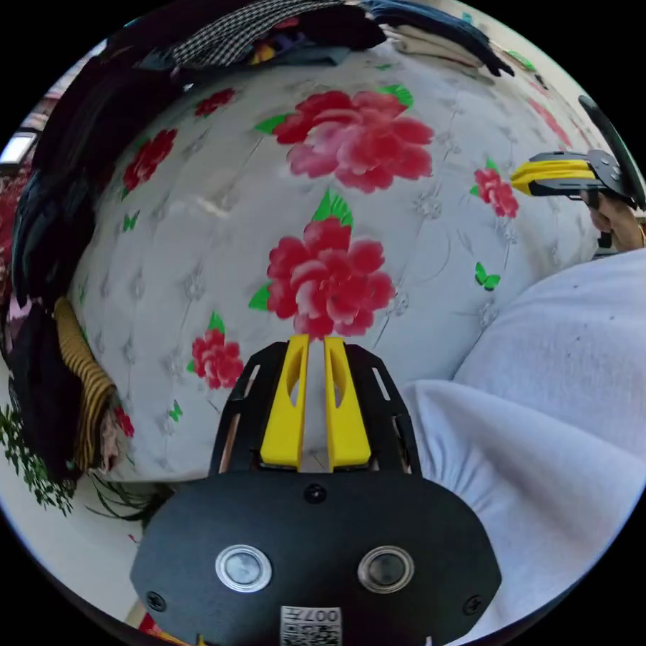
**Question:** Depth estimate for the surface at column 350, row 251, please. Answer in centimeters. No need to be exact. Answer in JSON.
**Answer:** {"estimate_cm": 27}

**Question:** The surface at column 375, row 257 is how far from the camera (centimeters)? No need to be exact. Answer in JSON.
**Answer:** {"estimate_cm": 26}

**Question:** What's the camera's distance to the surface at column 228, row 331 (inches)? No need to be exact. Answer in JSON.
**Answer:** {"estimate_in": 12}

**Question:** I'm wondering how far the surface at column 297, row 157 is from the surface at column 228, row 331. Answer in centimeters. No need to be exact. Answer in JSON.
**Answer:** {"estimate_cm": 30}

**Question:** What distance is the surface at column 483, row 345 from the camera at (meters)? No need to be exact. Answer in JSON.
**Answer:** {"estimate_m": 0.25}

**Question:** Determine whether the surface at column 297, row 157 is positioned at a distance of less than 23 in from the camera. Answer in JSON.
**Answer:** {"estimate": true}

